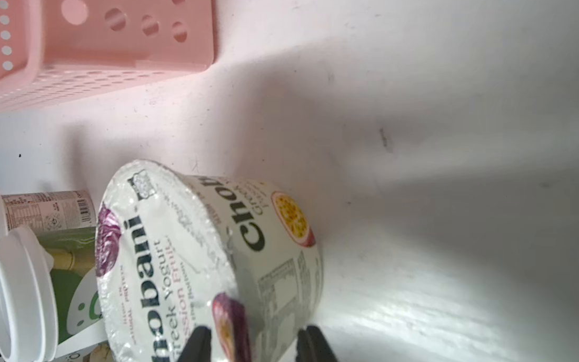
Straight-line distance, the surface at (56, 14) to the surface at (139, 265) in inches? Reply in plain English. roughly 3.5 inches
How much farther away does the surface at (335, 342) sit than the surface at (56, 14) in inches? Reply in plain English. Estimated 1.9 inches.
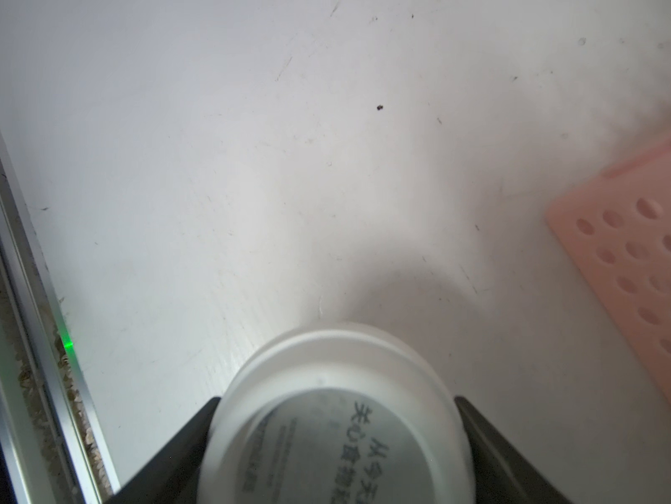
Straight-line distance, the surface at (460, 298) to the surface at (75, 428) in inches? Reply in plain English. roughly 8.5 inches
